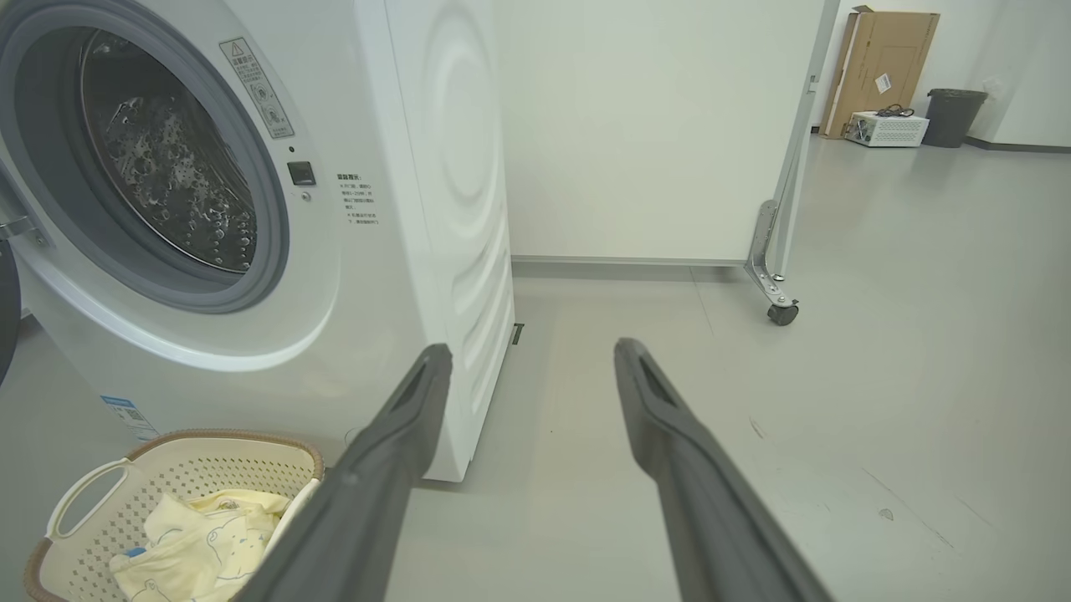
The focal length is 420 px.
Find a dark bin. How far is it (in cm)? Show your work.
Location: (954, 103)
Edges: (926, 115), (973, 120)
Size in the image = √((973 − 926)² + (120 − 115)²) = 47 px
Physical size ≈ 25.4 cm
Depth = focal length × physical size / size in the image = 420 × 25.4 / 47 = 227.0 cm
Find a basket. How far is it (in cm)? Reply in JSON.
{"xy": [195, 462], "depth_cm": 56.7}
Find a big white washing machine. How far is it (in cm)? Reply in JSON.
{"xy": [251, 153], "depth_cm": 37.6}
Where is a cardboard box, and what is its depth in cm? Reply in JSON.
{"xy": [887, 36], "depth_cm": 226.5}
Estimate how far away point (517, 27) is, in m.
0.829
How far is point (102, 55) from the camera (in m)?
0.443
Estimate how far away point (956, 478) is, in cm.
59.4
